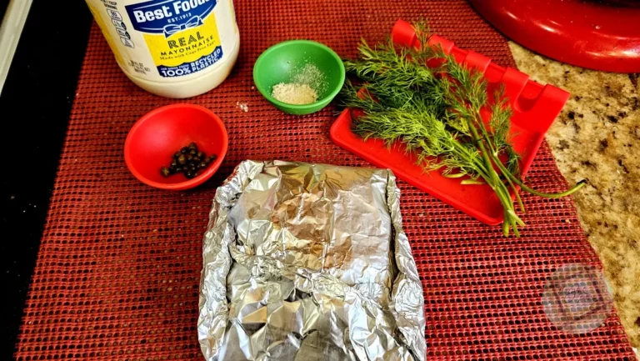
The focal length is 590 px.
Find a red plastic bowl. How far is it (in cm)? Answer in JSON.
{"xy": [170, 140], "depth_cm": 46.0}
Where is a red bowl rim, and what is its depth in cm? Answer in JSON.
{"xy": [181, 183], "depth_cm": 42.0}
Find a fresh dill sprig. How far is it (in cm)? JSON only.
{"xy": [437, 117], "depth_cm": 45.9}
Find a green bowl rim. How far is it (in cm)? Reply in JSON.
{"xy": [300, 106], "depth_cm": 45.9}
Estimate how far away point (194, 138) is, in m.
0.465
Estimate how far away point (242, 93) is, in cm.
49.7
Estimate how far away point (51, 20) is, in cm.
54.3
